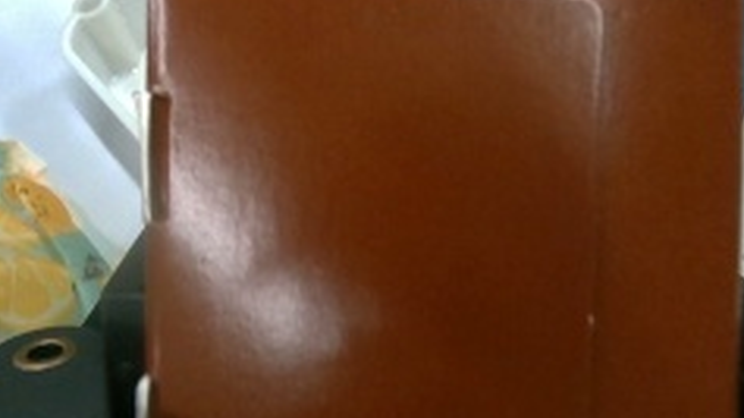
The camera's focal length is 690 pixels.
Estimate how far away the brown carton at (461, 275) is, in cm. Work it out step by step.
Real size ~ 5.8 cm
Edge pixels: (149, 273), (739, 278)
Apparent size = sqrt((739 - 149)**2 + (278 - 273)**2) = 590 px
Distance from the camera = focal length * real size / apparent size = 690 * 5.8 / 590 = 6.8 cm
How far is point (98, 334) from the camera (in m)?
0.08
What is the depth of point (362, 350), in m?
0.07
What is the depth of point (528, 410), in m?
0.07
